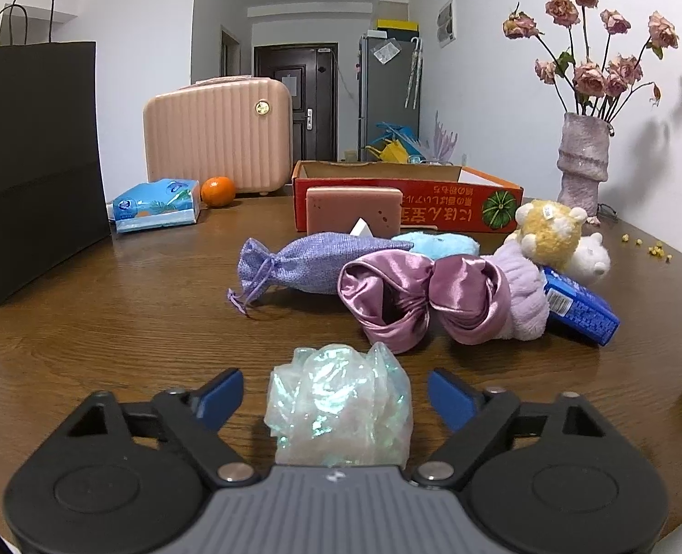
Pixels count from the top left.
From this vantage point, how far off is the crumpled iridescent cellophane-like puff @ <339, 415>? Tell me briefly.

Maybe 10.9 centimeters.

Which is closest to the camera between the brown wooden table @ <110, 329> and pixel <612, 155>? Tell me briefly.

Closer: the brown wooden table @ <110, 329>

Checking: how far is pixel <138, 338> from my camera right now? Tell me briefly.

Close to 21.8 centimeters.

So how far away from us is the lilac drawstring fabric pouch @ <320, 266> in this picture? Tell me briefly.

That's 23.6 centimeters.

